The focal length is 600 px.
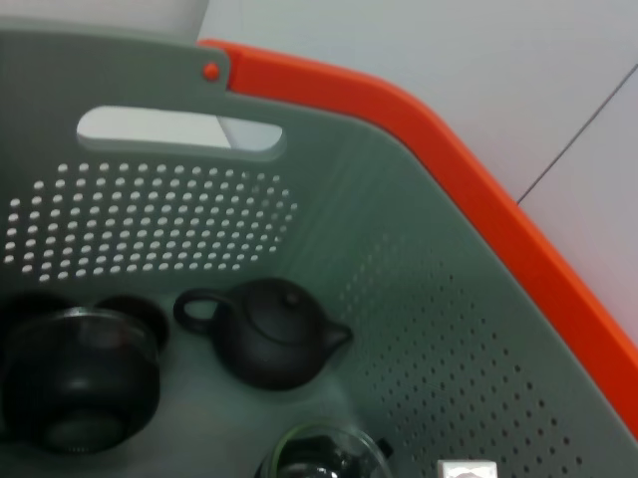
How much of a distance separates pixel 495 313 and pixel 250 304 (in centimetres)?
15.2

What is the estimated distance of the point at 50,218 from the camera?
0.31m

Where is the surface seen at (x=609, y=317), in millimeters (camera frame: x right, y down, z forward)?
(129, 34, 278)

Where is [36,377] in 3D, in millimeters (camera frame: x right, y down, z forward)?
(-137, 65, 289)

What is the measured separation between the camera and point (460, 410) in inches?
13.30

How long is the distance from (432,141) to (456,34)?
9.0 centimetres

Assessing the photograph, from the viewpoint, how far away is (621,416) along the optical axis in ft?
0.87

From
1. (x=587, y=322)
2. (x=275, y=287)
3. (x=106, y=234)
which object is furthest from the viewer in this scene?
(x=275, y=287)

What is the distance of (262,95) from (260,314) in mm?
140

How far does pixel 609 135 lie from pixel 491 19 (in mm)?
107

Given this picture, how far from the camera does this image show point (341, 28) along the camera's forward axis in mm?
475

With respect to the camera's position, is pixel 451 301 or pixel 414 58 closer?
pixel 451 301

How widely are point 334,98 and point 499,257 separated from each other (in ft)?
0.41

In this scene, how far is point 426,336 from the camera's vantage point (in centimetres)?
35.7

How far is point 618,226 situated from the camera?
0.30 metres

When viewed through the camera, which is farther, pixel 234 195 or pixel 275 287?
pixel 275 287

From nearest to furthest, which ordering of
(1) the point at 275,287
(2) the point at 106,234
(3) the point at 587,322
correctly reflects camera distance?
(3) the point at 587,322 → (2) the point at 106,234 → (1) the point at 275,287

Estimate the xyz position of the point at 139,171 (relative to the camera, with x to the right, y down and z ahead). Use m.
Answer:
(-0.098, -0.037, 0.318)

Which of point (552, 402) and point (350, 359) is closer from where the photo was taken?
point (552, 402)

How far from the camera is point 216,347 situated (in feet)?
1.28

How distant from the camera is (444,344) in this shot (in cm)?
34.6

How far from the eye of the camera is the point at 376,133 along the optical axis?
360 mm

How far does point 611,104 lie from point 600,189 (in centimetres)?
4.3
